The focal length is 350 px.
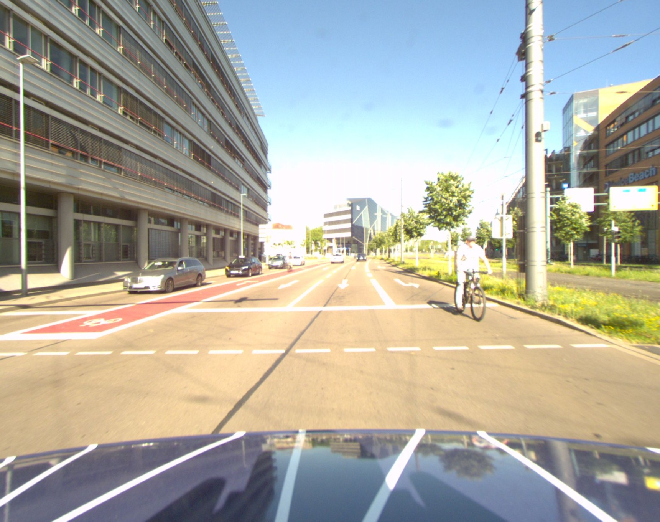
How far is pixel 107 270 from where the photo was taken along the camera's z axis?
17790mm

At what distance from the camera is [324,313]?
32.2 feet

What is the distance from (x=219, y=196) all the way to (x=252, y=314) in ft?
87.6

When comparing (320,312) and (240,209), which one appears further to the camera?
(240,209)

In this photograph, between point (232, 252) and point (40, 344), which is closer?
point (40, 344)

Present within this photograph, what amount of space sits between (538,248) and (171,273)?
13.3 metres

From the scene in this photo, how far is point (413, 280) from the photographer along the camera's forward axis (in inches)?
788

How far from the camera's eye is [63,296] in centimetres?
1288

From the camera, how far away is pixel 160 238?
78.2 feet

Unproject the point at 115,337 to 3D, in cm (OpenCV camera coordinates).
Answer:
(-453, 160, 700)

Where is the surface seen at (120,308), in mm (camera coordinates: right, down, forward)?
(-6949, 1537, 10977)

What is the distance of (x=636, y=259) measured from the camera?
159 feet

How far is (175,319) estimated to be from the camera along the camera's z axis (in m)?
8.87

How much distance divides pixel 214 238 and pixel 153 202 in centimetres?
1225

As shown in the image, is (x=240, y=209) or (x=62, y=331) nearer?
(x=62, y=331)

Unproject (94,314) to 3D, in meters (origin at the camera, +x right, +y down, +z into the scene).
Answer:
(-6.90, 1.57, 9.68)

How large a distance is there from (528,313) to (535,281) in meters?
1.11

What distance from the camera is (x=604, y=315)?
28.7ft

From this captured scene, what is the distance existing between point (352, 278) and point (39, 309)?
647 inches

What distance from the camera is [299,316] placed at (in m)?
9.17

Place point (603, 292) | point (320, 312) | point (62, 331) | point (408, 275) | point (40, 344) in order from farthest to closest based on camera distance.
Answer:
point (408, 275), point (603, 292), point (320, 312), point (62, 331), point (40, 344)

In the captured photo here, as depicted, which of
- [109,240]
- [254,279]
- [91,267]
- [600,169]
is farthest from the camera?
[600,169]

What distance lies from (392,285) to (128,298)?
38.4ft
